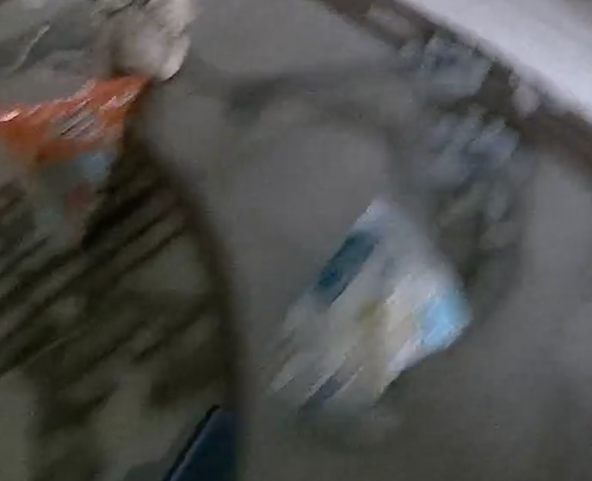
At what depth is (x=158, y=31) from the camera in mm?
345

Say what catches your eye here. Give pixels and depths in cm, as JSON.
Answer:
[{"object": "orange snack bag", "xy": [70, 126], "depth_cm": 26.3}]

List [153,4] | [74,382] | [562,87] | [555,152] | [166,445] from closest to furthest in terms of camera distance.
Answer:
[166,445], [74,382], [555,152], [153,4], [562,87]

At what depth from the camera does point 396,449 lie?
210 millimetres

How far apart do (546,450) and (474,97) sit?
225mm

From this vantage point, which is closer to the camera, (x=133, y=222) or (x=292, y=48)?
(x=133, y=222)

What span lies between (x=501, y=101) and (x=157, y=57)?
0.775 feet

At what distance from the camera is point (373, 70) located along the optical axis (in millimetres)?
347

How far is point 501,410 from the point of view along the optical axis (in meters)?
0.213

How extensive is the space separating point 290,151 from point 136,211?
0.097 metres

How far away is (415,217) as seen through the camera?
0.903 feet

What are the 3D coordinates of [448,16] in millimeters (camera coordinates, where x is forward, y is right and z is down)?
(1646, 488, -774)

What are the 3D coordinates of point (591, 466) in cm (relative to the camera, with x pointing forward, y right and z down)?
(19.1, 12.6, 10.1)

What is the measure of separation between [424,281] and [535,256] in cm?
7.4

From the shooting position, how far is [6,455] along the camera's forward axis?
22.6 cm

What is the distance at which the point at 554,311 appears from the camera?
0.235 metres

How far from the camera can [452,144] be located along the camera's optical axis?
302mm

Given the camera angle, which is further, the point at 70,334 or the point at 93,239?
the point at 93,239
